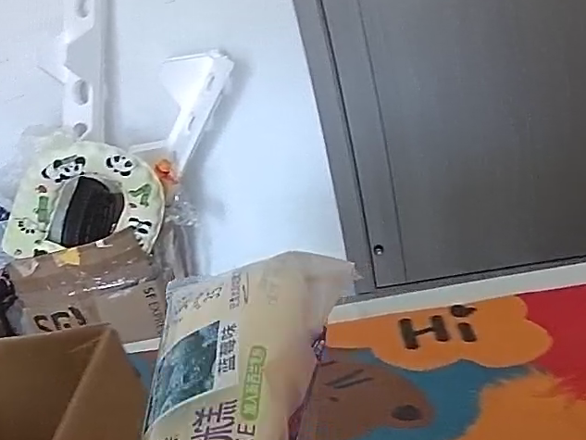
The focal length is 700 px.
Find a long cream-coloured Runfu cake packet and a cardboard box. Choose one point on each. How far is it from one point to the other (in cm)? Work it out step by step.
Long cream-coloured Runfu cake packet: pixel (243, 334), depth ≈ 14.5 cm
Cardboard box: pixel (115, 284), depth ≈ 171.9 cm
Gap across the image ≈ 23.4 cm
Depth gap = 171.9 - 14.5 = 157.4 cm
Total distance = √(gap across the image² + depth gap²) = √(23.4² + 157.4²) = 159.1 cm
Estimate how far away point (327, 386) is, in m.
0.421
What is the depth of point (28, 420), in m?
0.370
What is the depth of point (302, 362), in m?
0.141
